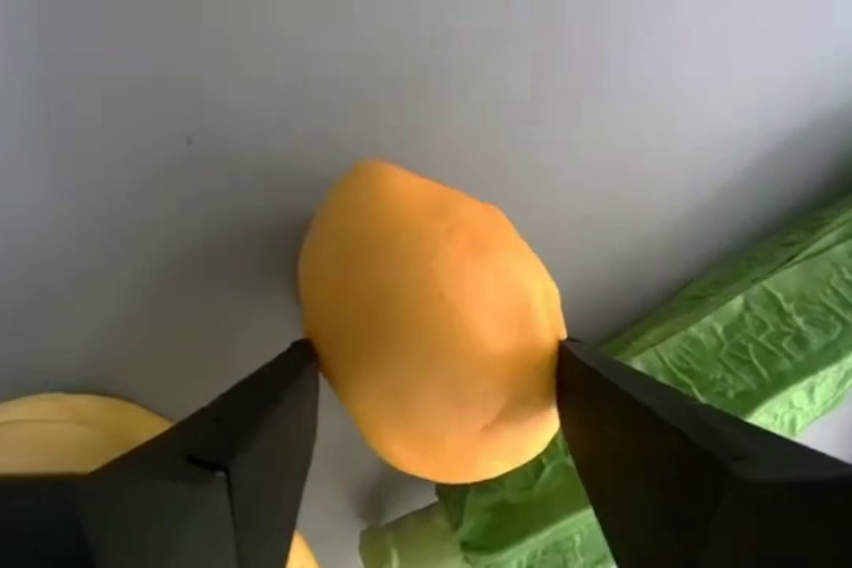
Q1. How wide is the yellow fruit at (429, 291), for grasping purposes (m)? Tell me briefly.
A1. roughly 0.046m

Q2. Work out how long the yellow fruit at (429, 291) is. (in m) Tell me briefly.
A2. I'd put the yellow fruit at (429, 291) at 0.066m.

